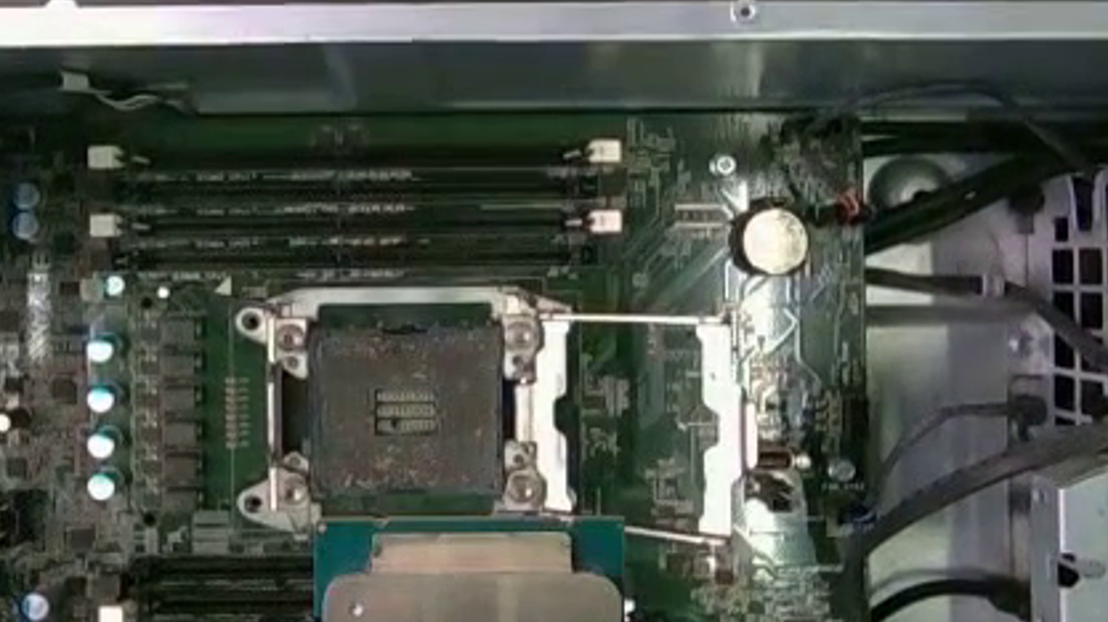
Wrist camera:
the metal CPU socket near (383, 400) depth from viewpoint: 32 cm
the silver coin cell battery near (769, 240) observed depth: 32 cm
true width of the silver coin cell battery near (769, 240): 2 cm
